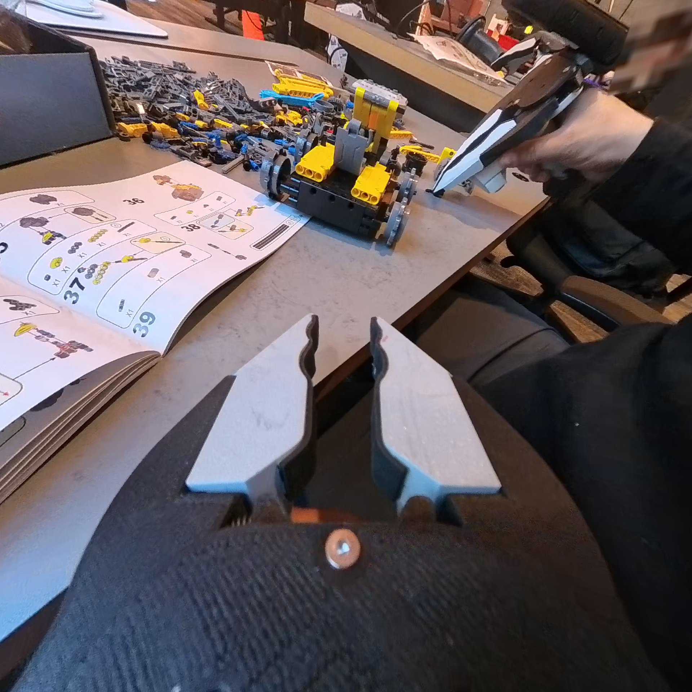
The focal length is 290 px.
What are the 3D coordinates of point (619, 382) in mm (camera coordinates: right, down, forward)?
(177, 23, 188)

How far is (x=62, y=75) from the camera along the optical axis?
20.3cm

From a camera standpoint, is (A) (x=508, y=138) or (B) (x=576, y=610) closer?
(B) (x=576, y=610)

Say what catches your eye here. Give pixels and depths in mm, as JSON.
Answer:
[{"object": "open instruction booklet", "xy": [105, 262], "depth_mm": 151}, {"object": "dark box", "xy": [45, 105], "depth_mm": 201}]

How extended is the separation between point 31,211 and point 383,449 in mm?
222

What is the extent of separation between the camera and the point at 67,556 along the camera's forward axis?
9.4cm

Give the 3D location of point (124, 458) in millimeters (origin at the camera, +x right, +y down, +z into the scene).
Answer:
(-87, 44, 114)

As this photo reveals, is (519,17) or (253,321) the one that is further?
(519,17)

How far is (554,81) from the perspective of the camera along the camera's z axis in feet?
0.890

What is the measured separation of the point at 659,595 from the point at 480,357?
22.3 centimetres

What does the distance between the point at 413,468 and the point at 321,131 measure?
44.1cm

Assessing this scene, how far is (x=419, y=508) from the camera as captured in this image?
59 mm

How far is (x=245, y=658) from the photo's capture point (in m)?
0.039

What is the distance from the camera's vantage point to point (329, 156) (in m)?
0.256

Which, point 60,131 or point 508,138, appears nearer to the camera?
point 60,131

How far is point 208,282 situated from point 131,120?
0.802 ft

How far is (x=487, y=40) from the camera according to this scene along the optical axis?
0.745 metres

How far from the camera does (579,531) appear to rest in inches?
2.20
